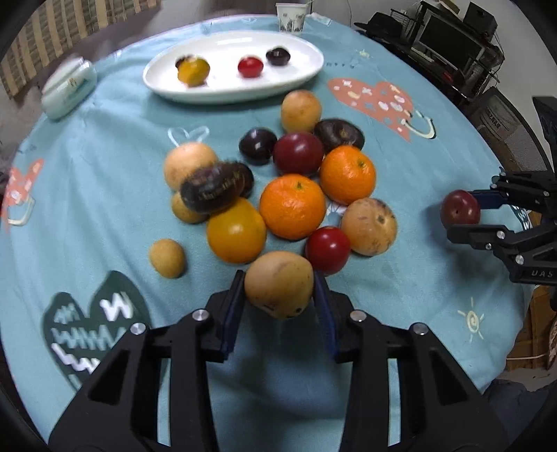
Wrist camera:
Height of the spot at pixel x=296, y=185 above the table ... 0.031 metres
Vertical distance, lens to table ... 0.141 metres
